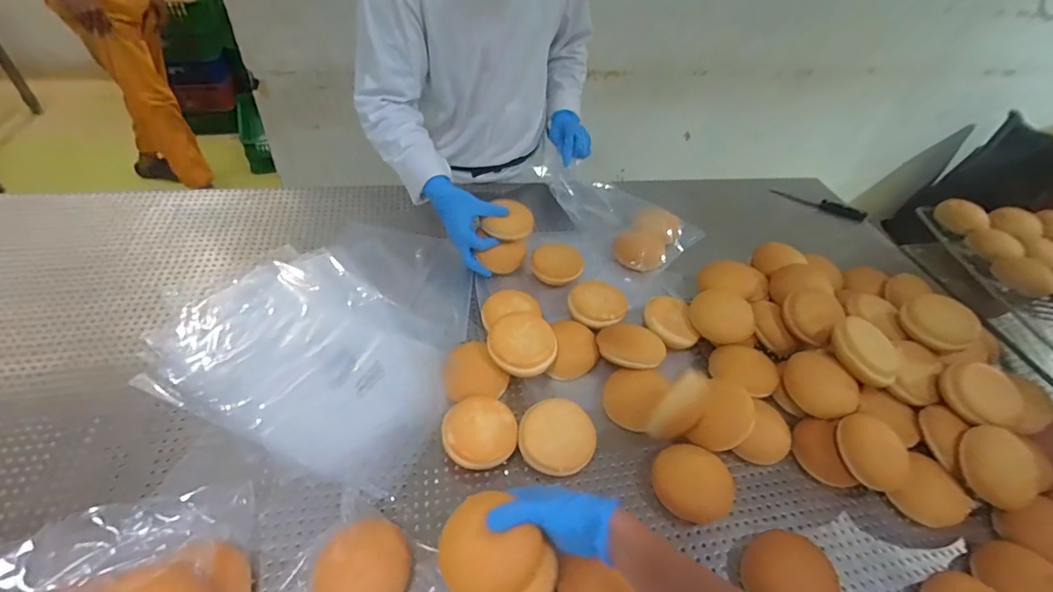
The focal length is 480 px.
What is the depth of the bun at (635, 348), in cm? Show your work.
Opposite edges: (596, 343), (666, 348)
Physical size ≈ 10.8 cm
Apparent size = √((666 − 596)² + (348 − 343)²) = 70 px
Distance from the camera = focal length × physical size / apparent size = 480 × 10.8 / 70 = 74.1 cm
